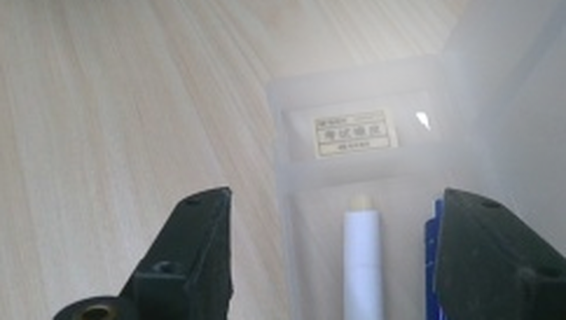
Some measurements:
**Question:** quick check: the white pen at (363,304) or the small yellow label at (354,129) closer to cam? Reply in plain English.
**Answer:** Between the white pen at (363,304) and the small yellow label at (354,129), the one more in the foreground is the white pen.

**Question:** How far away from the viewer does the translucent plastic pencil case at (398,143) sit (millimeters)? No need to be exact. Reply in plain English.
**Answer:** The estimated depth of the translucent plastic pencil case at (398,143) from the camera is 211 millimeters.

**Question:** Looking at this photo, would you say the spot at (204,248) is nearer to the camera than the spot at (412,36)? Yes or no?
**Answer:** yes

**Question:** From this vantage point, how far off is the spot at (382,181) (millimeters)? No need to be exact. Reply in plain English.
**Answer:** The image puts the spot at (382,181) at a depth of 204 millimeters.

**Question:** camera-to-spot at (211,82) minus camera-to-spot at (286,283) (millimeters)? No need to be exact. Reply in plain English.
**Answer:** Relative to the spot at (286,283), the spot at (211,82) is further back by 57 millimeters.

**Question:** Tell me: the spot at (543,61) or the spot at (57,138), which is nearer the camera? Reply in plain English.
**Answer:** Depth-wise, of the spot at (543,61) and the spot at (57,138), the nearer is the spot at (543,61).

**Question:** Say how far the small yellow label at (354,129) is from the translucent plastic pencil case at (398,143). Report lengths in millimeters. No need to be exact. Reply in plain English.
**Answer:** The distance from the small yellow label at (354,129) to the translucent plastic pencil case at (398,143) is 19 millimeters.

